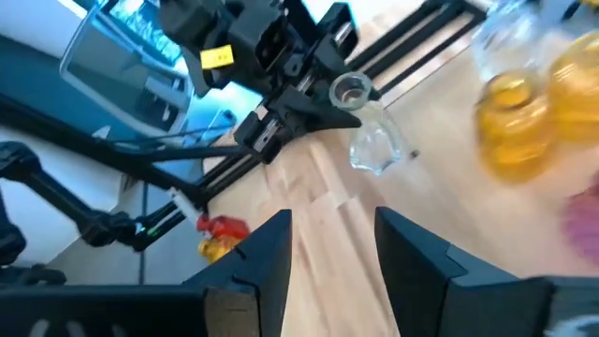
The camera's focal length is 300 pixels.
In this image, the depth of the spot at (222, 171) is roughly 79.5 cm.
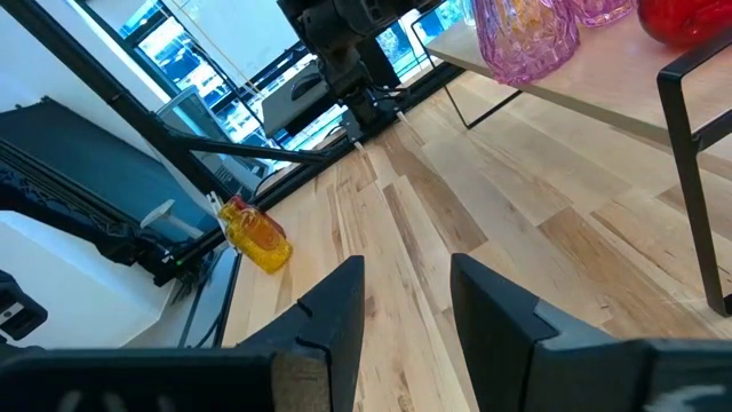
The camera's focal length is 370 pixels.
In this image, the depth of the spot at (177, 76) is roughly 340.6 cm.
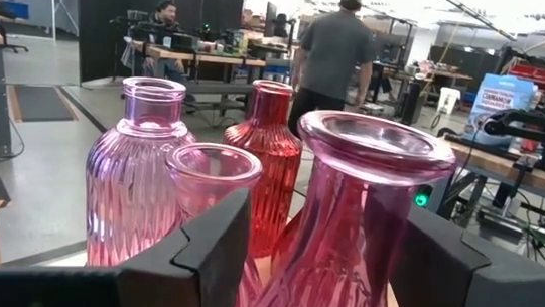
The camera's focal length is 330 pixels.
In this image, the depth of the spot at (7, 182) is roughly 206.7 cm.
